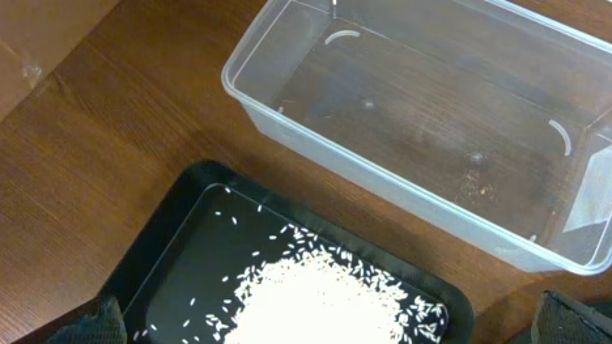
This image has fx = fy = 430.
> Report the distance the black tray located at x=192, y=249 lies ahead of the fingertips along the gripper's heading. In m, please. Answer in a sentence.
I'd say 0.244 m.
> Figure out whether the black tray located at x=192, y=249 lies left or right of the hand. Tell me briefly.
Easy: left.
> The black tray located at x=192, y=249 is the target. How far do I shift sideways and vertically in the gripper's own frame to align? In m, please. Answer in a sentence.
Move the gripper 0.127 m to the left and 0.166 m down.
